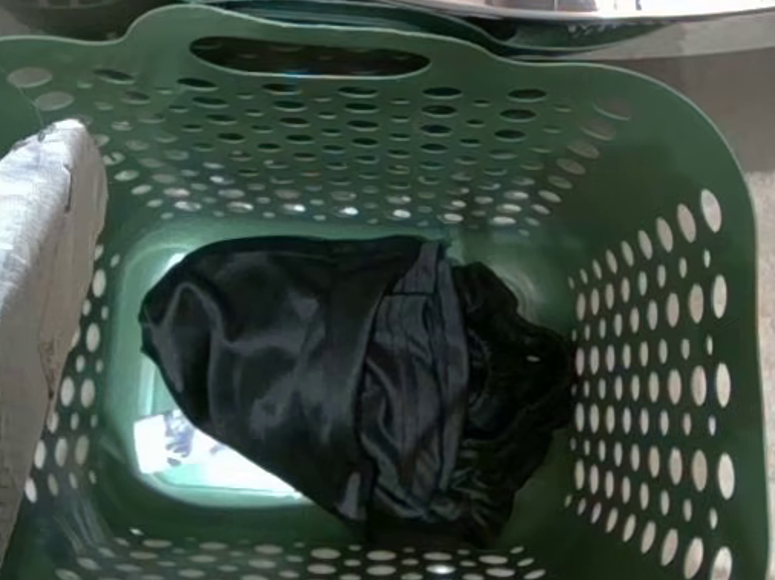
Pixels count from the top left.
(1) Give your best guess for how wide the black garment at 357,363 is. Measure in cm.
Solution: about 17.7 cm
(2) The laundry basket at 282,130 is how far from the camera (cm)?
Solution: about 52.9 cm
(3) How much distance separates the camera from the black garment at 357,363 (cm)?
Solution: about 58.9 cm
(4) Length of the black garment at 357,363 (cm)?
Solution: about 25.8 cm
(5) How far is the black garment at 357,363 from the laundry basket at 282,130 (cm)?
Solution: about 15.1 cm
